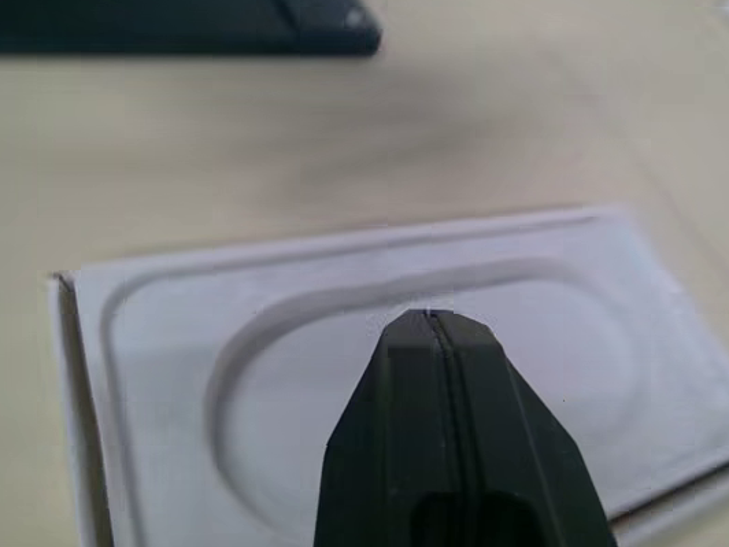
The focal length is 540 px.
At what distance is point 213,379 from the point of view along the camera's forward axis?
0.117 m

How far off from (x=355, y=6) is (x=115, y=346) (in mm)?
208

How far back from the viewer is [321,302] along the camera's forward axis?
139mm

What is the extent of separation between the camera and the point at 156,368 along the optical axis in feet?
0.379

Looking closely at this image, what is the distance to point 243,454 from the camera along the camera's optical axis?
11.3 centimetres

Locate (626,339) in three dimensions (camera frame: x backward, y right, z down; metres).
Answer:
(-0.165, 0.082, 0.021)

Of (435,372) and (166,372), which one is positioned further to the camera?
(166,372)

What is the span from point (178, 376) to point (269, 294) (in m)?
0.030

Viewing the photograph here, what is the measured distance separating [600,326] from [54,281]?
15.3 centimetres

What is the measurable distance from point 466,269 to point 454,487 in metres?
0.110

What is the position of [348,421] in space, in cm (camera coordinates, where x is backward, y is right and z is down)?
(-6.8, -0.2, 1.9)

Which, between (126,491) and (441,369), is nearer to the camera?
(441,369)

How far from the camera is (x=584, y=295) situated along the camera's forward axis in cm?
17.0

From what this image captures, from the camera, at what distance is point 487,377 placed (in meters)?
0.069

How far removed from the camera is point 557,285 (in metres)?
0.172

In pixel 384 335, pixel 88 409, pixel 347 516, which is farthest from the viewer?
pixel 88 409

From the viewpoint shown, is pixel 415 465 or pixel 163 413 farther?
pixel 163 413

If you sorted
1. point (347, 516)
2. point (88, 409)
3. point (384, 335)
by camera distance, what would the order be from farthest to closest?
point (88, 409) > point (384, 335) > point (347, 516)

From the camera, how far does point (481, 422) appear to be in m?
0.063

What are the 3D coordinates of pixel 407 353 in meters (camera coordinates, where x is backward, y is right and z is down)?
(-0.074, 0.006, 0.011)

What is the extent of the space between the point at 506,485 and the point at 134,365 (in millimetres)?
86

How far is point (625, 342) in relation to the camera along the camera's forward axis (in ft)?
0.539

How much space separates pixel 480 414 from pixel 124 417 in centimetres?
7.7
